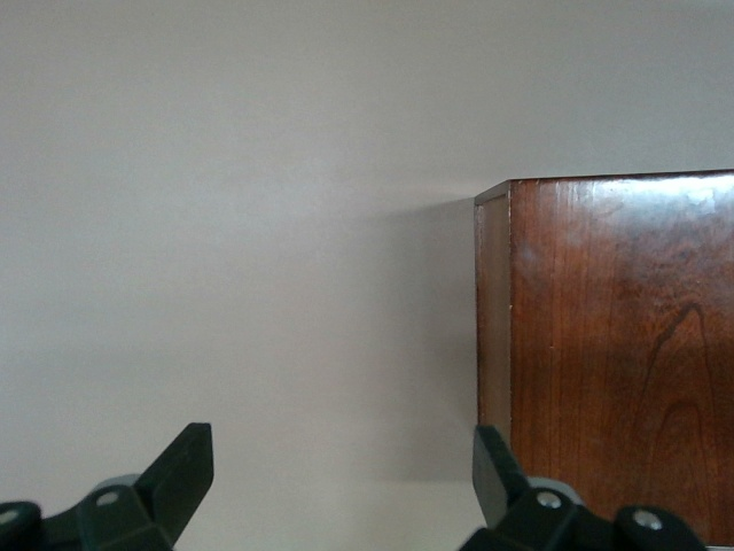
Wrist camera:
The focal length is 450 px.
### How far away does the box at (619, 344) sit from the point where this was shot (millimetres)? A rough figure will do. Tell me briefly.
Estimated at 396 mm.

### How far away does point (569, 408) sit from the point where this was shot (millimetres)? A rough figure will do. Tell me briefly.
Estimated at 406 mm.

### How far away does point (648, 23) sit from the point where this was shot (millimetres)? A rough figure will do. Tell me briefly.
Estimated at 558 mm.

### How far away does point (286, 258) sit from the point where this was shot (millimetres)? A rough figure will do. Tell me briefly.
Estimated at 633 mm.

### How far away does point (135, 517) sit from the point where this was shot (millimetres)? A rough figure will do. Tell me briefly.
Estimated at 100 mm.

### How far away does point (180, 168) sit from the point where this was shot (millimetres)? A rough figure will do. Tell me briefly.
Estimated at 633 mm.

### how far is it the box at (619, 344) to point (498, 66)
(Unit: millimetres) A rough figure will do. Tell me briefly.
Roughly 389 mm in a straight line.

